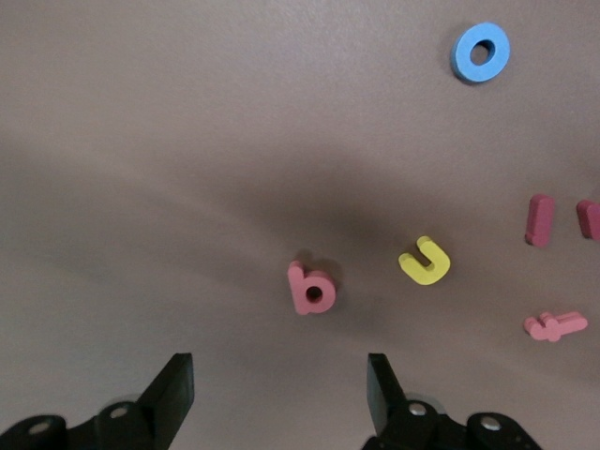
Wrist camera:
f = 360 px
Query: In this picture, how far from the camera is the pink letter at <310, 288>?
Result: From the lens, the pink letter at <310, 288> is about 21.6 centimetres away.
Query: Can you measure the pink letter at <310, 288> to point <68, 39>?
Result: Between the pink letter at <310, 288> and point <68, 39>, the distance is 17.7 centimetres.
Query: Estimate the camera's range to point <326, 272>.
Result: Point <326, 272> appears at a camera distance of 21.3 centimetres.
